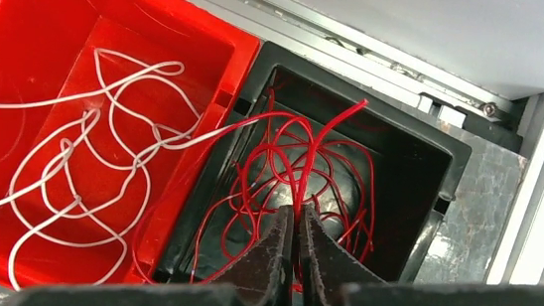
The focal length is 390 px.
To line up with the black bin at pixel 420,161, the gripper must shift right.
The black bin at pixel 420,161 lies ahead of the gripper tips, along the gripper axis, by 6.6 cm.
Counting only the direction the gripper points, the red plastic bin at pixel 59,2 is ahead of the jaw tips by 11.5 cm.
